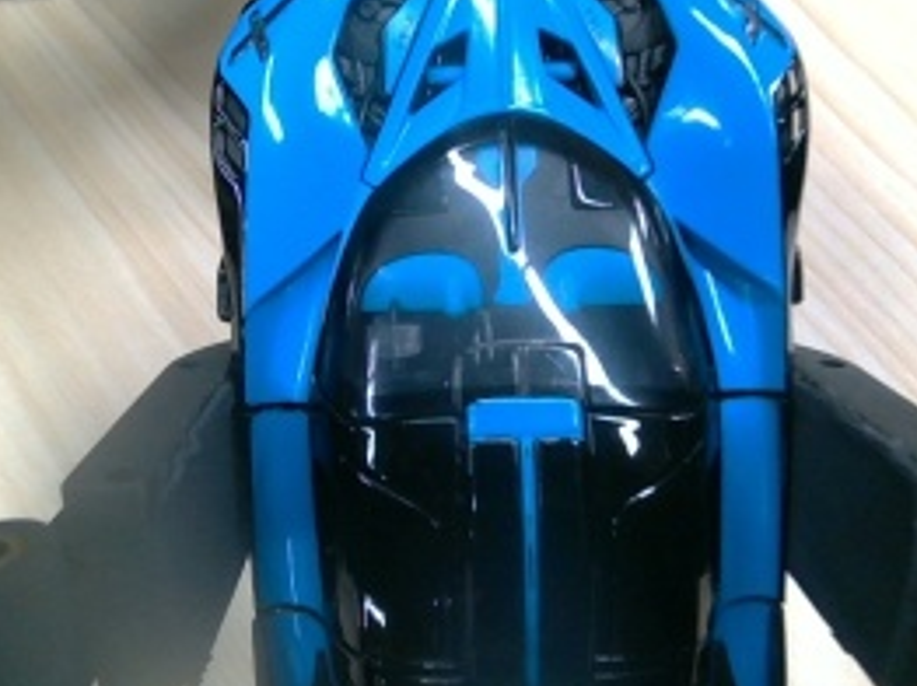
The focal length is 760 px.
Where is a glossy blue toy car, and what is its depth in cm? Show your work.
Position in the image: (509, 96)
Edges: (239, 346), (789, 346)
Apparent span = 789 - 239 = 550 px
Physical span ~ 5.5 cm
Depth = focal length * physical span / apparent span = 760 * 5.5 / 550 = 7.6 cm
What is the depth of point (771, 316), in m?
0.075
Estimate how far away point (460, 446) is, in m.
0.068
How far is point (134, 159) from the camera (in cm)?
19.9
